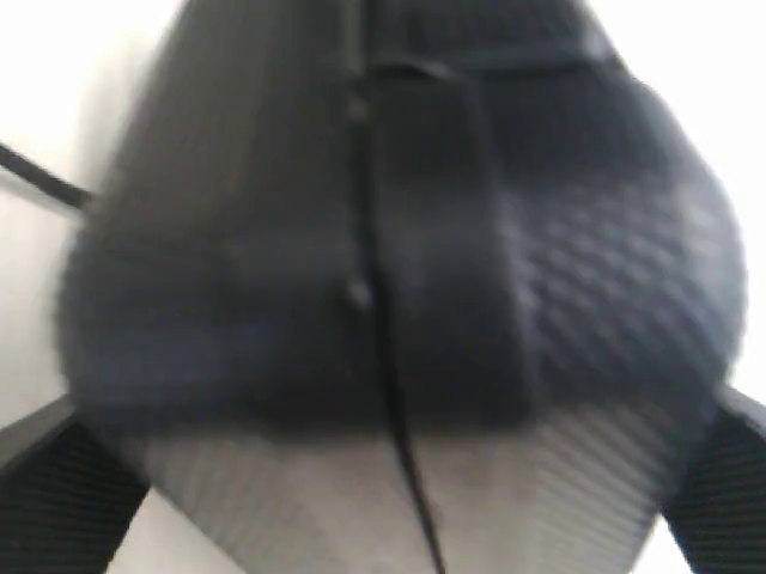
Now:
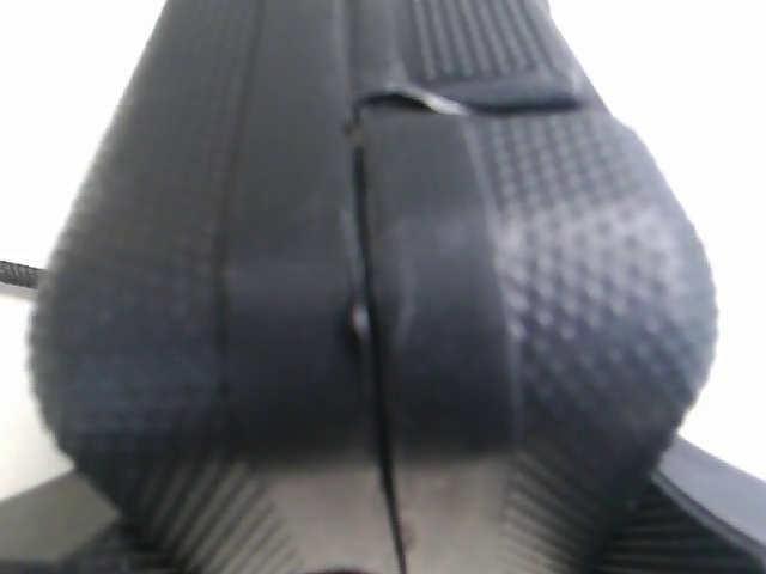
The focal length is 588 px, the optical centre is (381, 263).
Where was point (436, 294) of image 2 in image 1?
moved
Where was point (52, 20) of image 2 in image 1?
out of view
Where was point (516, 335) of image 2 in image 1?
moved
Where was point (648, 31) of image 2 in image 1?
[750, 112]
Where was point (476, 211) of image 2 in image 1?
moved
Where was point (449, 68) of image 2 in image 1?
moved
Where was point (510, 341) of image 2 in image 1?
moved
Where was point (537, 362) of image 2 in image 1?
moved
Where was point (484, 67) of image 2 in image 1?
moved
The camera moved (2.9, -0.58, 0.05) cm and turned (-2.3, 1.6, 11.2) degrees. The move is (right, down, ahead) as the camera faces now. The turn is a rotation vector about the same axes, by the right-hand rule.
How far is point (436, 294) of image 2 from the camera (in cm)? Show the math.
Match in image 1: it moved, so can't triangulate
Depth by eye ≈ 5.0 cm
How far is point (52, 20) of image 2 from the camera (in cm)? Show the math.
Match in image 1: out of view, so can't triangulate
Depth by eye ≈ 30.3 cm
